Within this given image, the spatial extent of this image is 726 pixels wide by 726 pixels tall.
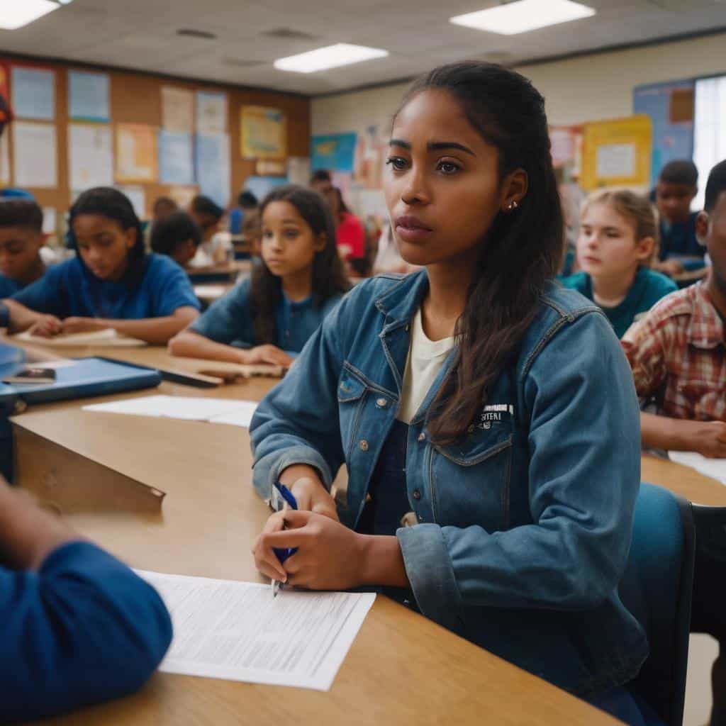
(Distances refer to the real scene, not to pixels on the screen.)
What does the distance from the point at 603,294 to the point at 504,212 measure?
1.72 m

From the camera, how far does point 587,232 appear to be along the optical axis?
2.66 metres

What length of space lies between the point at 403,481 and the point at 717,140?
587cm

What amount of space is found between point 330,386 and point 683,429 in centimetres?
74

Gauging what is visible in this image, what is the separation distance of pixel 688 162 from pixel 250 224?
3315 millimetres

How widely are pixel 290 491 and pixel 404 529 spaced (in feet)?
0.65

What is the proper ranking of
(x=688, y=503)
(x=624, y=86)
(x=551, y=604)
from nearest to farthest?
(x=551, y=604) → (x=688, y=503) → (x=624, y=86)

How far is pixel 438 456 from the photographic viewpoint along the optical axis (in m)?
0.96

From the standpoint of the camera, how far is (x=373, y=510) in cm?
110

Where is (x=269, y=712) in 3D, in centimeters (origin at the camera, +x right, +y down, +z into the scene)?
(-8, 29, 64)

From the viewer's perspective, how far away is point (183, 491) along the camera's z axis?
1209mm

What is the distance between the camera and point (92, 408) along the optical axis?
1.74 meters

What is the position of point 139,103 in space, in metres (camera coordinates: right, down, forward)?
(-2.18, -2.53, 7.62)

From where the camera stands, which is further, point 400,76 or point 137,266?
point 400,76

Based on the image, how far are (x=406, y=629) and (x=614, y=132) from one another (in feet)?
21.3

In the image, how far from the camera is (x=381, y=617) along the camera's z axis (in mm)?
801

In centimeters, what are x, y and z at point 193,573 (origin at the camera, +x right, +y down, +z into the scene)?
(-20, 25, 92)

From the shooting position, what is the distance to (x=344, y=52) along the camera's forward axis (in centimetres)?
665

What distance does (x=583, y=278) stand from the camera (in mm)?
2697

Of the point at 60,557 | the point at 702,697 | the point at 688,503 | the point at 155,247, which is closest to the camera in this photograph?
the point at 60,557

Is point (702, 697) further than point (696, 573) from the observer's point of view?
Yes

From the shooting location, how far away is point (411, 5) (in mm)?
5160
